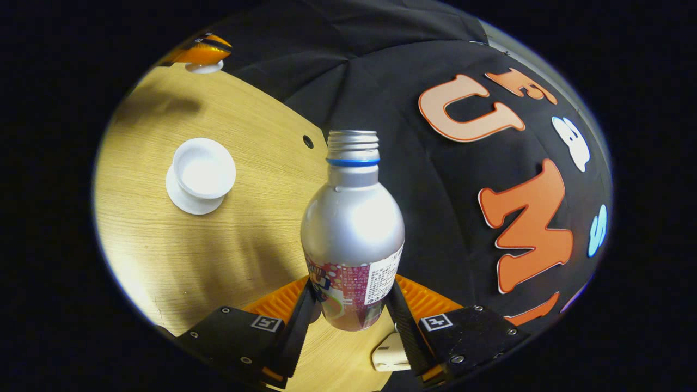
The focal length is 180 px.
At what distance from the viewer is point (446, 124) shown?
38.2cm

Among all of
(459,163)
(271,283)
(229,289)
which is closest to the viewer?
(229,289)

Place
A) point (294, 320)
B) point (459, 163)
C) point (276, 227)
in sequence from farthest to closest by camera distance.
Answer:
1. point (459, 163)
2. point (276, 227)
3. point (294, 320)

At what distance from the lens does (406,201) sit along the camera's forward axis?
447 millimetres

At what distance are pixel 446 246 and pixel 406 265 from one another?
0.128 meters

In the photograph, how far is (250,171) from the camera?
0.898ft

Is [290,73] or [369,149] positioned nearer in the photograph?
[369,149]

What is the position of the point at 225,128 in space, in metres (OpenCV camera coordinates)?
(-0.242, -0.158, 0.245)

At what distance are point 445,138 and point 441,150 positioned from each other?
4.3cm

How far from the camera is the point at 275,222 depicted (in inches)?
10.88

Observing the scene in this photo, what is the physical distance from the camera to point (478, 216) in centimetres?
34.3

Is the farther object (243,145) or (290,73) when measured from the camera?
(290,73)

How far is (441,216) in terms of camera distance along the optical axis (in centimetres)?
39.6

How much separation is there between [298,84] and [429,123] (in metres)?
0.517

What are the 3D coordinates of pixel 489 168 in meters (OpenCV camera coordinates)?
(0.348, -0.091, 0.328)

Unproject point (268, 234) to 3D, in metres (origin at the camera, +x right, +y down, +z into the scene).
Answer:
(-0.131, 0.062, 0.253)

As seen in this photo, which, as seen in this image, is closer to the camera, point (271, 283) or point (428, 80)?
point (271, 283)

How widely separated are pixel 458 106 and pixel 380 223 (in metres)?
0.517

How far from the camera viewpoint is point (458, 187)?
374 mm

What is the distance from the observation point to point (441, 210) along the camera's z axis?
396 mm

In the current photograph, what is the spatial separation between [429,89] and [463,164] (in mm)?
297

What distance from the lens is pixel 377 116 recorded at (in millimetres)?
485

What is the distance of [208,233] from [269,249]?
10.2 cm
